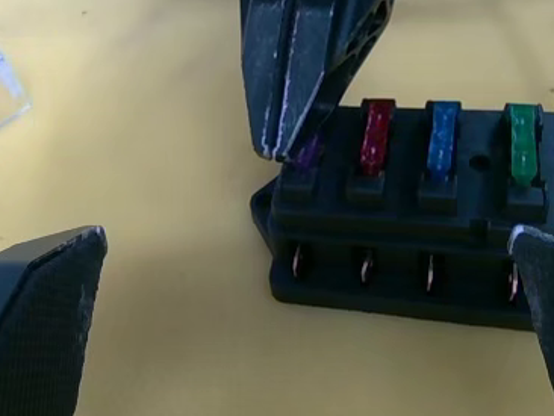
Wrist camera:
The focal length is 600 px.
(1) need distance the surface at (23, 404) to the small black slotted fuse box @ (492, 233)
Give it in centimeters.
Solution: 9.7 cm
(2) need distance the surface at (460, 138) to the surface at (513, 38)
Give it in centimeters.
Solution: 8.6 cm
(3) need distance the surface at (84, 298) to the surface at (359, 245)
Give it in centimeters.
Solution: 6.6 cm
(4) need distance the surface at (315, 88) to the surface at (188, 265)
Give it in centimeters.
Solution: 6.3 cm
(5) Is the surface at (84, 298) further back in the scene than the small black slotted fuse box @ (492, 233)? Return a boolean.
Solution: False
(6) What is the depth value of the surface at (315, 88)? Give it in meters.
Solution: 0.118 m
